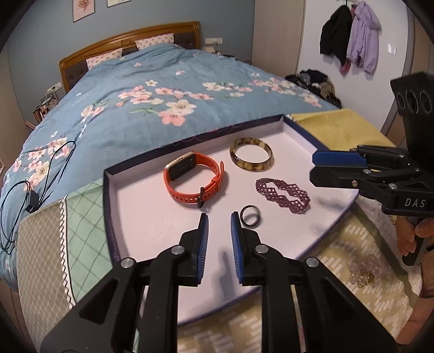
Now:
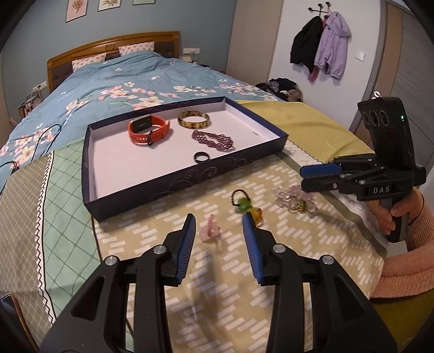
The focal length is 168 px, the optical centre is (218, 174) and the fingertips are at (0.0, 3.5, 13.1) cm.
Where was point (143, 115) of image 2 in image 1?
[184, 154]
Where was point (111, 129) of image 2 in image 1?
[138, 171]
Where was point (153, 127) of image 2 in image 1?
[198, 169]
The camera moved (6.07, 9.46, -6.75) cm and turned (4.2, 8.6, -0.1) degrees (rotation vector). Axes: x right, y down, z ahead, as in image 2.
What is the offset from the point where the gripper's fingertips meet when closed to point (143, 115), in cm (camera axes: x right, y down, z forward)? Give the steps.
Same point in image 1: (184, 154)
Lens distortion: too large to triangulate
Depth by eye ≈ 25.7 cm
Right of the camera ≈ -13.0 cm
Down from the camera ≈ -10.3 cm
Offset = (right, down, depth) − fingertips = (-13.0, -10.3, 25.7) − (0.0, 3.5, 13.1) = (-13.0, -13.8, 12.6) cm
Would closing now pinch that exact spot? no
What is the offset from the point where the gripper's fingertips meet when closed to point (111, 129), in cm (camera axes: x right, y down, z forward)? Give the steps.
Same point in image 1: (138, 171)
Lens distortion: too large to triangulate
Depth by eye ≈ 24.9 cm
Right of the camera ≈ -19.3 cm
Down from the camera ≈ -8.2 cm
Offset = (right, down, depth) − fingertips = (-19.3, -8.2, 24.9) − (0.0, 3.5, 13.1) = (-19.3, -11.7, 11.8) cm
Would closing now pinch that exact spot? no
